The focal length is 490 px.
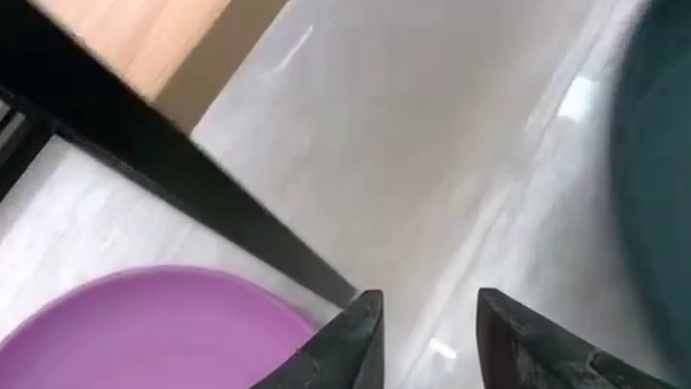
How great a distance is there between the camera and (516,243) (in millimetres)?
198

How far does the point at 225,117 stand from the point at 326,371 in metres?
0.218

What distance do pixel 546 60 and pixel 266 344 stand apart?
181 millimetres

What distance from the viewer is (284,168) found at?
238mm

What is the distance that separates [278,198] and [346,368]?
6.76 inches

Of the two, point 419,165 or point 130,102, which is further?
point 419,165

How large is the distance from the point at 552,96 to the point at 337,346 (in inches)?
7.48

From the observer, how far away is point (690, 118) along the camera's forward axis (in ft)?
0.664

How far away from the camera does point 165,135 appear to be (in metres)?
0.085

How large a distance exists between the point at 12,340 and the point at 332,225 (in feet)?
0.434

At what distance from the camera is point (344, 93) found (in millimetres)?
248

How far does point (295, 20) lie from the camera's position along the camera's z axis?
27.9cm

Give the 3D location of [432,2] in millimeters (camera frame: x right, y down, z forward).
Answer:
(47, -102, 260)

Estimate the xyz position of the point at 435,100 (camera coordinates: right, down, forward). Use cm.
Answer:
(4.4, -4.5, 23.5)

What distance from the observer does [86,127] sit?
74 mm

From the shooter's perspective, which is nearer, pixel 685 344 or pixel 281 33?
pixel 685 344

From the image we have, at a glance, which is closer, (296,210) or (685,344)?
(685,344)

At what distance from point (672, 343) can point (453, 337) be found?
85 mm

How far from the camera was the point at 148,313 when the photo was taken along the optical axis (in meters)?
0.191

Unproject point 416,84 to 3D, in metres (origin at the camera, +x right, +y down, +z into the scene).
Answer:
(0.036, -0.054, 0.241)

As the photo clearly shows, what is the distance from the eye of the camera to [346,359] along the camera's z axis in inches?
2.68

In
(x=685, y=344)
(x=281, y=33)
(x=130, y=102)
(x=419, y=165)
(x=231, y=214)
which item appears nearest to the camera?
(x=130, y=102)

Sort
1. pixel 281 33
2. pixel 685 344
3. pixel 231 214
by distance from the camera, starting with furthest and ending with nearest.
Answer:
1. pixel 281 33
2. pixel 685 344
3. pixel 231 214
